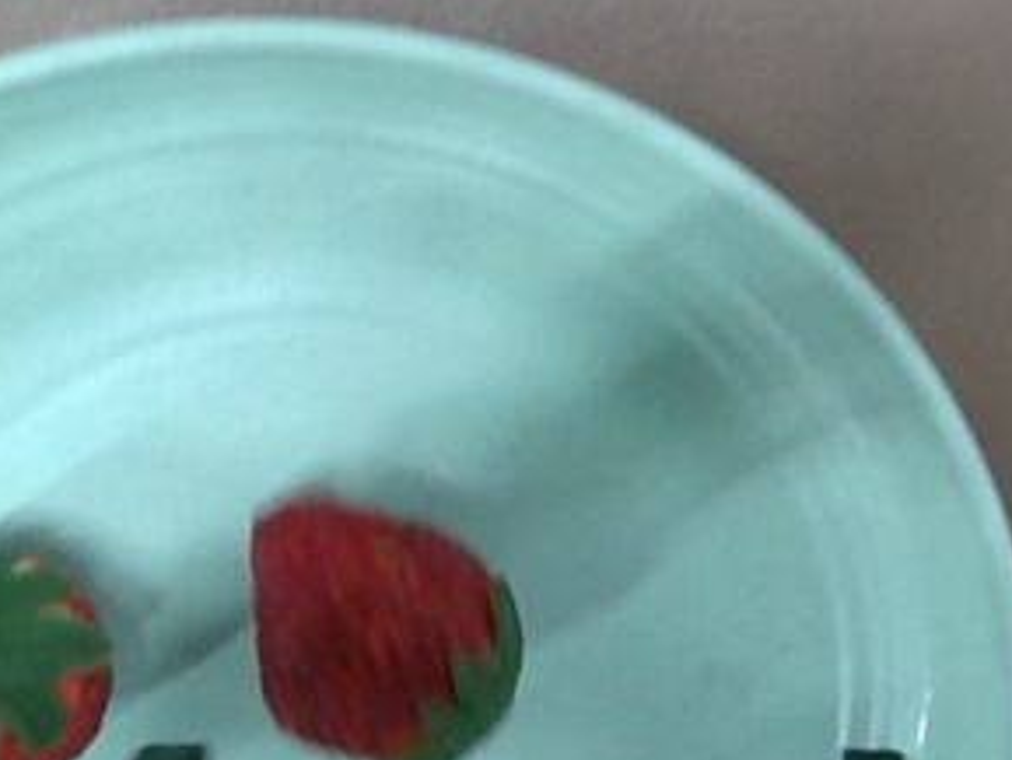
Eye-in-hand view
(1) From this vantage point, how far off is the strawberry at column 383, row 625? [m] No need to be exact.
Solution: 0.18 m
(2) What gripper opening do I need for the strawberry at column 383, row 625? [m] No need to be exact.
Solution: 0.04 m
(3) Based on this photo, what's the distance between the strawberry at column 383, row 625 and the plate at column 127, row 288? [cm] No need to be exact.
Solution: 6 cm
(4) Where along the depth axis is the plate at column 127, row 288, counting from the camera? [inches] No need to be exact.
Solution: 7 in
